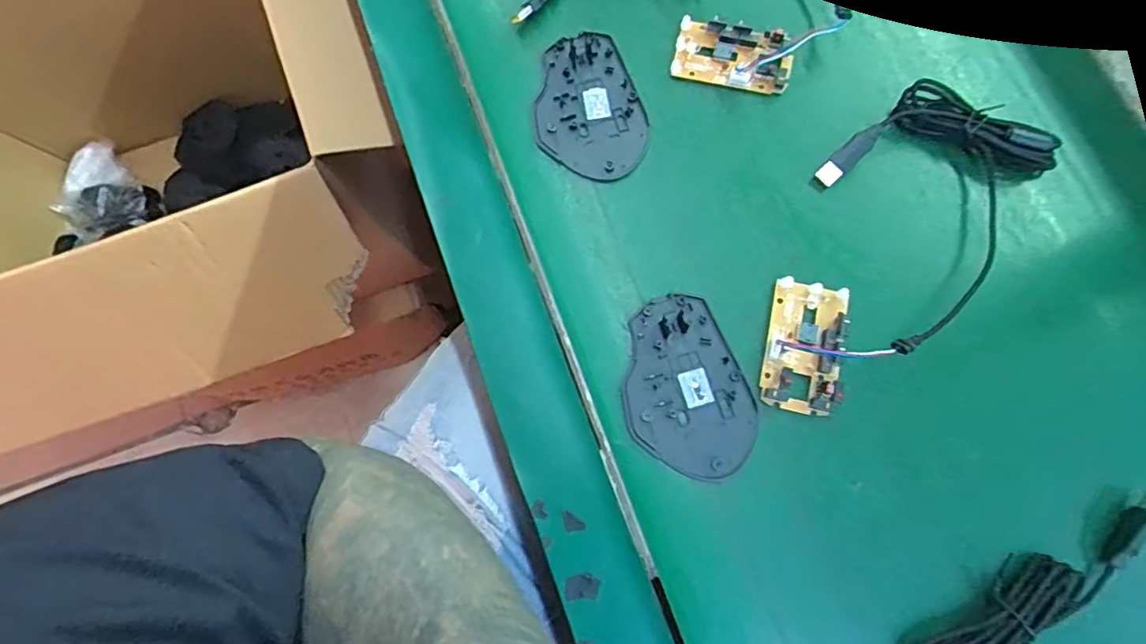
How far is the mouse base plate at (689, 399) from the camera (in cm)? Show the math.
Opposite edges: (642, 306), (727, 477)
True size ≈ 11.5 cm
Size in pixels = √((727 − 642)² + (477 − 306)²) = 191 px
Focal length ≈ 580 px
Distance = focal length × true size ÷ size in pixels = 580 × 11.5 ÷ 191 = 34.9 cm
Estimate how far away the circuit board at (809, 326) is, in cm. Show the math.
Opposite edges: (817, 282), (797, 413)
True size ≈ 7.9 cm
Size in pixels = √((817 − 797)² + (413 − 282)²) = 133 px
Distance = focal length × true size ÷ size in pixels = 580 × 7.9 ÷ 133 = 34.5 cm
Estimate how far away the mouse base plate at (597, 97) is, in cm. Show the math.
Opposite edges: (592, 31), (592, 181)
True size ≈ 10.2 cm
Size in pixels = 181 − 31 = 150 px
Distance = focal length × true size ÷ size in pixels = 580 × 10.2 ÷ 150 = 39.4 cm
